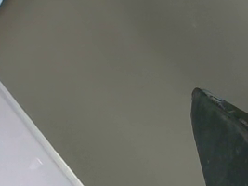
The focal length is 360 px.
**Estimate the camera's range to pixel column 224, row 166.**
12.0 cm.

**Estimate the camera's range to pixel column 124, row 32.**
37.0 cm.

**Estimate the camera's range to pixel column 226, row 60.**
33.7 cm.

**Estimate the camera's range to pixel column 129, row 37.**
36.9 cm.

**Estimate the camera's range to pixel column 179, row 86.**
36.7 cm.

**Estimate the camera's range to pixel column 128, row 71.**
38.5 cm.

